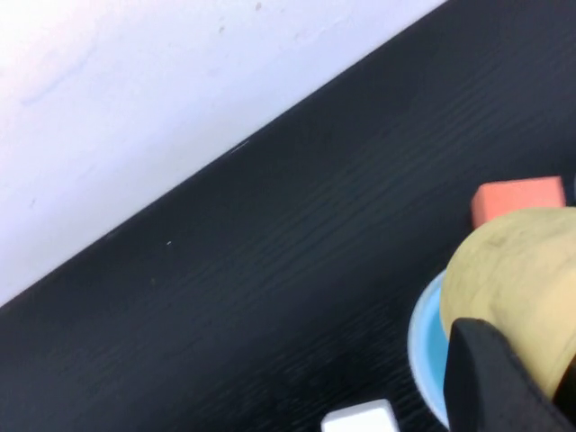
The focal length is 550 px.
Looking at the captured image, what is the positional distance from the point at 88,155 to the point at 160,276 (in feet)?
0.31

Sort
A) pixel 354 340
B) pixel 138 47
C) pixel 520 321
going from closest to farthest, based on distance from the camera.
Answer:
pixel 520 321 → pixel 138 47 → pixel 354 340

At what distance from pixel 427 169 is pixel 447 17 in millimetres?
109

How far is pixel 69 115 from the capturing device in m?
0.28

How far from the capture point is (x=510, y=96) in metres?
0.34

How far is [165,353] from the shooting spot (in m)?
0.35

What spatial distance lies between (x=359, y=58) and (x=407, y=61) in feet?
0.11

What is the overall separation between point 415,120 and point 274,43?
0.10 metres

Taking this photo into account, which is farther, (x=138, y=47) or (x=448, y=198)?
(x=448, y=198)

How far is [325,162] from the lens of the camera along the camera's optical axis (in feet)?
1.18

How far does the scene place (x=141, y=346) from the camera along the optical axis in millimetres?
354

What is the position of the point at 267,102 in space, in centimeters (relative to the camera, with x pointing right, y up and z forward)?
(-1.5, 7.9, 36.3)

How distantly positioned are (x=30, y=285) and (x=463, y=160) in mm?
306

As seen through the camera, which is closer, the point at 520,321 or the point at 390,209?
the point at 520,321

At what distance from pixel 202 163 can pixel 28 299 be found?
15.2cm

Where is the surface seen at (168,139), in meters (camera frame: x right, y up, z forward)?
(-0.075, 0.051, 0.341)

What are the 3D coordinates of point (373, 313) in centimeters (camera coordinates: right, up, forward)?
(5.0, -5.5, 32.7)

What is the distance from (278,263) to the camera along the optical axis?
0.35 m

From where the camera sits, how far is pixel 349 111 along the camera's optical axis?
1.199ft

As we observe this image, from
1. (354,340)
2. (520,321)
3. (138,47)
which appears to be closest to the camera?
(520,321)

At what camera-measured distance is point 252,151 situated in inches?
14.69

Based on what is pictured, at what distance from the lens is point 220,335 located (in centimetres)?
34.5
